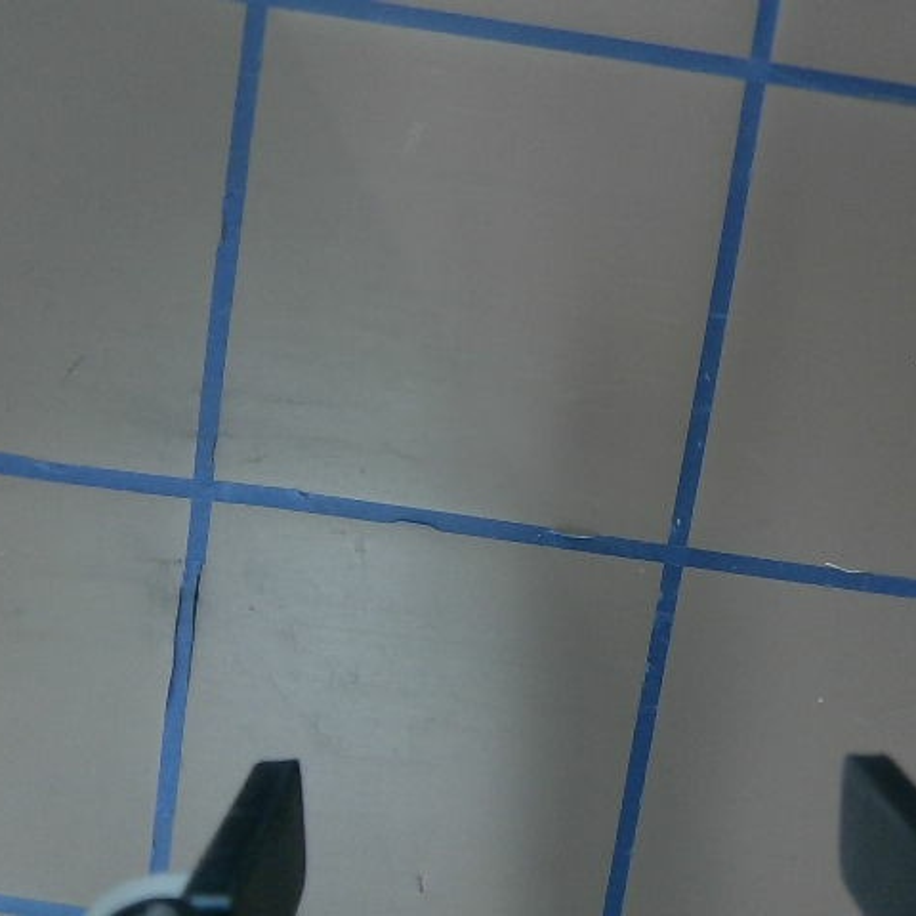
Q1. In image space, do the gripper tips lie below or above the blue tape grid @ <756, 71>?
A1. Below.

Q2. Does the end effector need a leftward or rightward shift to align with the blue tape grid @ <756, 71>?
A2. right

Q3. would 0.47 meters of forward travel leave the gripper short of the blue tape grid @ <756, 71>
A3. No.

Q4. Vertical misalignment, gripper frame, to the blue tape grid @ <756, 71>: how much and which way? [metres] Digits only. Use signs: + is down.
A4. -0.215

